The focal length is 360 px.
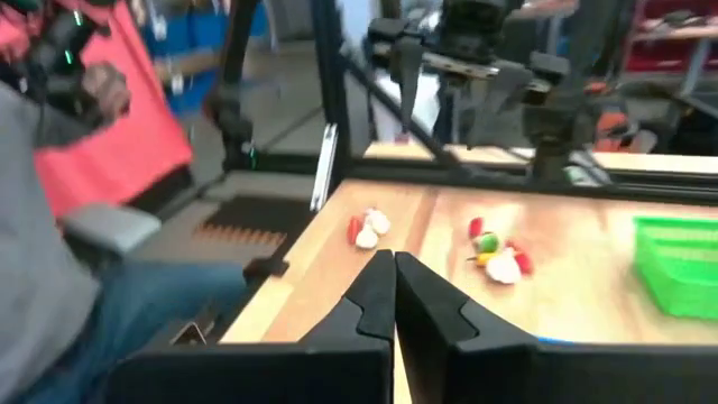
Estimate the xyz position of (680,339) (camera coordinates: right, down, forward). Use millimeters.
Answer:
(306, 129, 347)

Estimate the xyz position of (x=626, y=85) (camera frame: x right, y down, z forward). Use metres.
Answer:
(2.221, -0.995, 3.025)

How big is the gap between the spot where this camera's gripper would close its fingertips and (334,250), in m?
0.407

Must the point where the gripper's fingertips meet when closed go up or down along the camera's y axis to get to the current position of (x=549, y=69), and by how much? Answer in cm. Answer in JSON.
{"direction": "up", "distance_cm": 13.7}

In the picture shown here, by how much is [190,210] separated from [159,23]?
1765 millimetres

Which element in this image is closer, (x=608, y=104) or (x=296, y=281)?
(x=296, y=281)

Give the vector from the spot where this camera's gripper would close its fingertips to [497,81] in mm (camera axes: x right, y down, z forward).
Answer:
(110, -127, 211)

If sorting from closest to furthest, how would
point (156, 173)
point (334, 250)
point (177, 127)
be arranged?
point (334, 250) → point (156, 173) → point (177, 127)

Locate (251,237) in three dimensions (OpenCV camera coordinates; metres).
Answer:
(-0.586, 0.175, 1.969)

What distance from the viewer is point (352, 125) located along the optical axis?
0.675m

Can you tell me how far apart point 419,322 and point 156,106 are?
2.586 meters

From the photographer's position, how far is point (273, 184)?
8.146 feet

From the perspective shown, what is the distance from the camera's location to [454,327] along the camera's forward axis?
0.064 m

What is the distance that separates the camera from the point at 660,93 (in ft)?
9.570

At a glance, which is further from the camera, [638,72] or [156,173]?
[638,72]

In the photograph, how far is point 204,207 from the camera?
7.553 ft

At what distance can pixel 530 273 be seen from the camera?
0.439m

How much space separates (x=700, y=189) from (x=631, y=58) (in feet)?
10.440

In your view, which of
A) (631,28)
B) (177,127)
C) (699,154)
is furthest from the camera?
(631,28)

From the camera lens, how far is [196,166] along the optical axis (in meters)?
2.748

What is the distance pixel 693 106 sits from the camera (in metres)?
1.815

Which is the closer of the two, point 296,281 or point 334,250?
point 296,281

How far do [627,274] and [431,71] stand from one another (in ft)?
1.081

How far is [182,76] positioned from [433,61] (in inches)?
129.53

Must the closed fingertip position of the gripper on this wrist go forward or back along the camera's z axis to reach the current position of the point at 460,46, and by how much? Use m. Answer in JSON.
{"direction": "forward", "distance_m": 0.218}

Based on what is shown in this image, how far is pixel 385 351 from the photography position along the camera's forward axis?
1.46 inches

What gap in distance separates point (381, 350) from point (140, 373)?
0.024m
